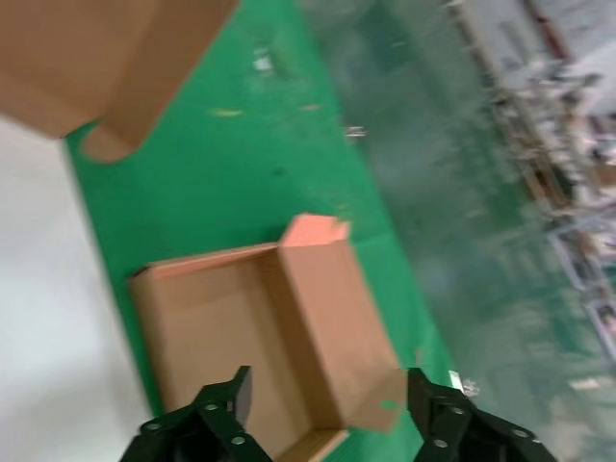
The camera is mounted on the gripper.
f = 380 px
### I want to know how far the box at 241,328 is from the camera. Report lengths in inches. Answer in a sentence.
The box at 241,328 sits 18 inches from the camera.

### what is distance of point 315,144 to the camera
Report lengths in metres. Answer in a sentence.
Relative to the camera, point 315,144 sits at a depth of 0.73 metres.

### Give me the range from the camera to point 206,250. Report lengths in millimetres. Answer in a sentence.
The estimated depth of point 206,250 from the camera is 460 millimetres.

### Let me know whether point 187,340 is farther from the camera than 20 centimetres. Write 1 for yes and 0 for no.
1

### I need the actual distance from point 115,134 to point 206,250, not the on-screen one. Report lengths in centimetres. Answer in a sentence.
Measured in 3D, the distance from point 115,134 to point 206,250 is 16 centimetres.

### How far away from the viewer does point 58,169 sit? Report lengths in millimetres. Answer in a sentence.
Point 58,169 lies at roughly 364 millimetres from the camera.

